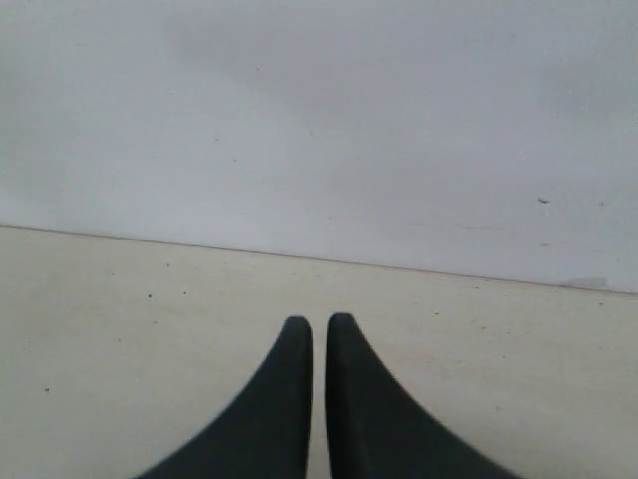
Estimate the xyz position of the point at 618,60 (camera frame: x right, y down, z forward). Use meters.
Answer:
(0.099, -0.052, 0.163)

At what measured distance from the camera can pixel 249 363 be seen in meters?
0.314

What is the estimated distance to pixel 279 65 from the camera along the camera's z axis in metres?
0.223

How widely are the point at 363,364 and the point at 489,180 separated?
6.33 inches

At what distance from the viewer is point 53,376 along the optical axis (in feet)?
1.272

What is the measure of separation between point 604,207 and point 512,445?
0.369 feet

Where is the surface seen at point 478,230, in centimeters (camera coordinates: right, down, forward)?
(8.5, 0.6, 26.1)

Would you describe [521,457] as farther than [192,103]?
No

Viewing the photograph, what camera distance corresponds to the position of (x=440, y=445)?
6.8 cm

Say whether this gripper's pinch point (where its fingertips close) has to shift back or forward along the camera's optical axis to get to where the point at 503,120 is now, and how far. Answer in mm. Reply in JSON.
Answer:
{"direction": "forward", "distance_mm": 79}

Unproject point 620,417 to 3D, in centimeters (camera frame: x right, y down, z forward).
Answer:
(12.8, 8.4, 21.0)

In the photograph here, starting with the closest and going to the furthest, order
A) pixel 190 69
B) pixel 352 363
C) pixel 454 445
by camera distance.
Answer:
pixel 454 445
pixel 352 363
pixel 190 69

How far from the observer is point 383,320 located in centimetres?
29.3

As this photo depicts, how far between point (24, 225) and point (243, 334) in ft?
1.289

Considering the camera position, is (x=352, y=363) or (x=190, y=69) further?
(x=190, y=69)

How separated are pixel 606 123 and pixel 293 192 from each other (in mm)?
171

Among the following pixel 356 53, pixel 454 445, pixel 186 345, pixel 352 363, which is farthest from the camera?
pixel 186 345

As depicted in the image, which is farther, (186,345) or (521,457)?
(186,345)

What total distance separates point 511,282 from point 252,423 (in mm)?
232

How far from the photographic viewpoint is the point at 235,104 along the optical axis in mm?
257

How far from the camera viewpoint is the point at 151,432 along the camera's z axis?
12.23 inches

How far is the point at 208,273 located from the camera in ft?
1.287

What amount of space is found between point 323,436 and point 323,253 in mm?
125

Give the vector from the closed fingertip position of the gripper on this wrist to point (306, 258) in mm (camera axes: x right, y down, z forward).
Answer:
(-7, -3, 236)

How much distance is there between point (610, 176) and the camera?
20.2cm

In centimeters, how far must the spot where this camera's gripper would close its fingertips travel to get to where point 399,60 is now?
12.5

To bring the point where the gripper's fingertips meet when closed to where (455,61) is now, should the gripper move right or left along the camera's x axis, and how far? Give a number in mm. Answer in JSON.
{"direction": "right", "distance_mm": 52}
